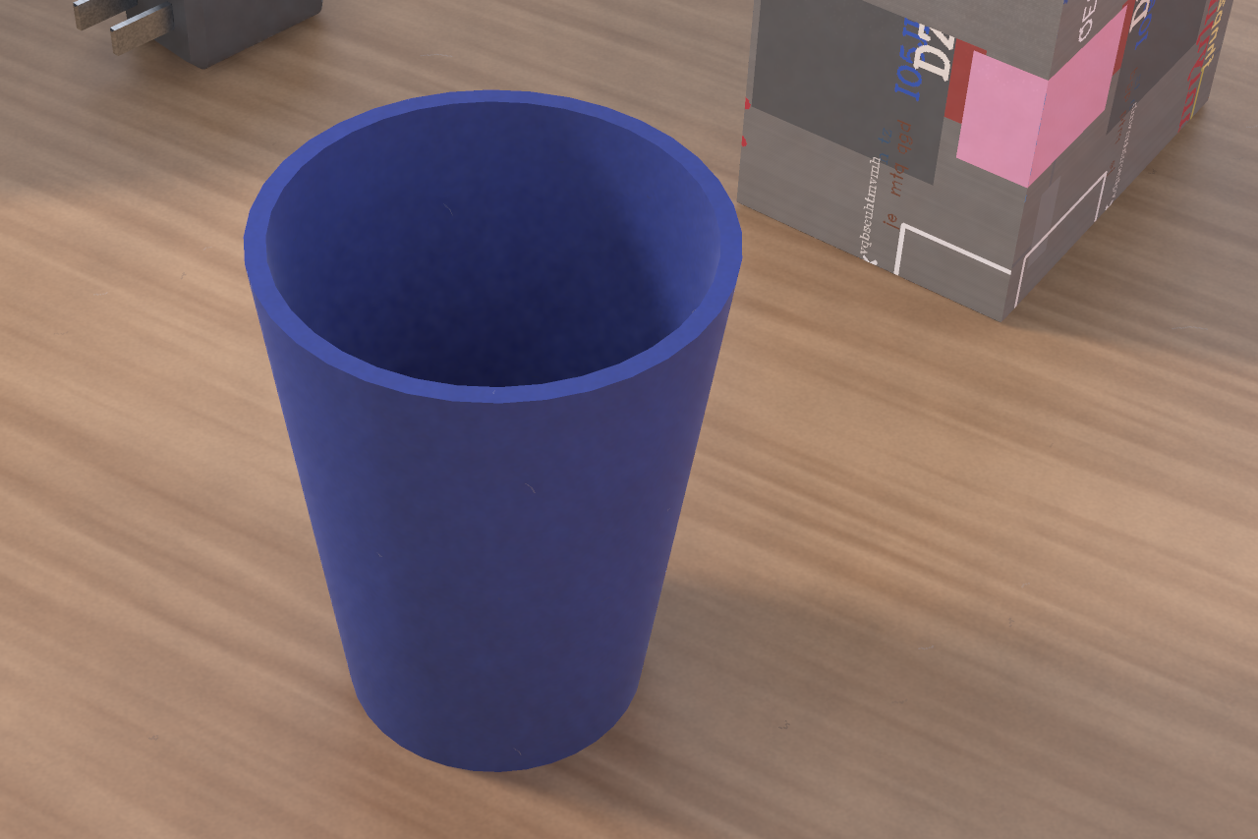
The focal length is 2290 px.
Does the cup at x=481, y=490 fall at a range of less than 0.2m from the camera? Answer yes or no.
No
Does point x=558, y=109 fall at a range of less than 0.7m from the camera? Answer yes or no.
Yes
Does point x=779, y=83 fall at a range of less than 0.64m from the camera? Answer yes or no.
Yes
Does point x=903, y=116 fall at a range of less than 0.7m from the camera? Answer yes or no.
Yes
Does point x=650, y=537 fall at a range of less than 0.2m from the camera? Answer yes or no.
No
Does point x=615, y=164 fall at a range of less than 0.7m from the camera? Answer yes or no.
Yes
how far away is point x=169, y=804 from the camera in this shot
0.349m
